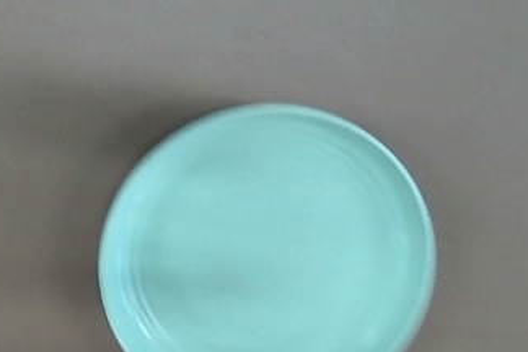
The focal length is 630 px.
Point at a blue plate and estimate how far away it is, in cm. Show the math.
Pixel: (268, 251)
Opposite edges: (100, 263), (434, 263)
Span in pixels = 434 − 100 = 334 px
Physical span ≈ 19.8 cm
Depth = focal length × physical span / span in pixels = 630 × 19.8 / 334 = 37.3 cm
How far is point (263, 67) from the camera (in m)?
0.360
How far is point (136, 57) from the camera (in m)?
0.357
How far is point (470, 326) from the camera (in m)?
0.415
